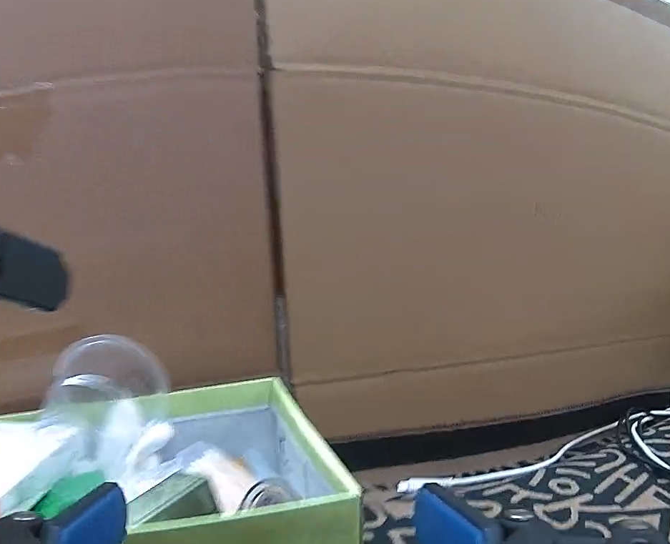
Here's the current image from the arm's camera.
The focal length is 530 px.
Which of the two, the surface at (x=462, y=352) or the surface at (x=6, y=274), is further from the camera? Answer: The surface at (x=462, y=352) is further.
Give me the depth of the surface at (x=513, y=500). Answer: It's about 336mm away.
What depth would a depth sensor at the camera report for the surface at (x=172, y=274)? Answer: Roughly 337mm.
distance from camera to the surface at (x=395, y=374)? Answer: It's roughly 384mm from the lens.
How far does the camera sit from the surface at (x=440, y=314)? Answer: I'd estimate 389mm.
